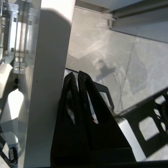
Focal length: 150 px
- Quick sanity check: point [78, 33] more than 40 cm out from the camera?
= yep
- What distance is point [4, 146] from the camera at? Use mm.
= 634
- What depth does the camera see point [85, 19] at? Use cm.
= 90.2
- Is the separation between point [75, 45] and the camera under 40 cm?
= nope
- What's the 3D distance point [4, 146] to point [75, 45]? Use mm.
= 660
